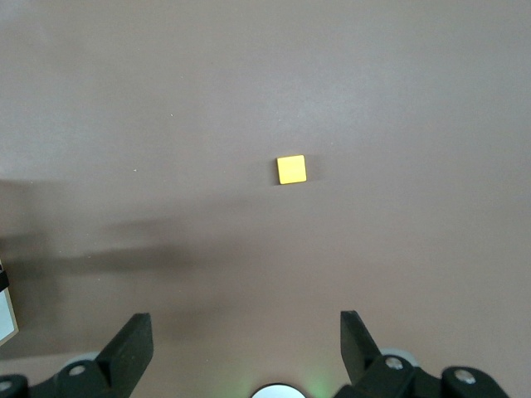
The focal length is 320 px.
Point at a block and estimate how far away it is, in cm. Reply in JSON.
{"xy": [290, 168], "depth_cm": 63.1}
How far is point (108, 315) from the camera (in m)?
0.718
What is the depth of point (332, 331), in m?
0.717
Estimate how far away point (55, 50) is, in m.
0.626
